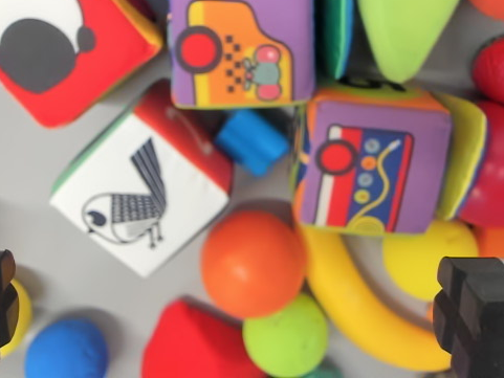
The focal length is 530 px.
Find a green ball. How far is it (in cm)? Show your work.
Location: (286, 336)
Endpoints: (251, 358), (327, 322)
Apparent size = sqrt((327 - 251)^2 + (358 - 322)^2) = 84 px
Real size: about 6.0 cm
Distance from the camera = focal length * real size / apparent size = 530 * 6.0 / 84 = 37.9 cm
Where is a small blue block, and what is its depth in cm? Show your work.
Location: (252, 140)
Endpoints: (225, 119), (276, 162)
Apparent size = sqrt((276 - 225)^2 + (162 - 119)^2) = 67 px
Real size: about 4.4 cm
Distance from the camera = focal length * real size / apparent size = 530 * 4.4 / 67 = 34.8 cm
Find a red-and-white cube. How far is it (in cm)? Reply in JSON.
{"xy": [58, 27], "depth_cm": 27.9}
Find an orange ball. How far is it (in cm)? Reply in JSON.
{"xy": [253, 263], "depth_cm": 34.0}
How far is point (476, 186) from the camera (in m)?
0.315
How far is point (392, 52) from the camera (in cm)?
28.4
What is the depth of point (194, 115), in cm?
36.4
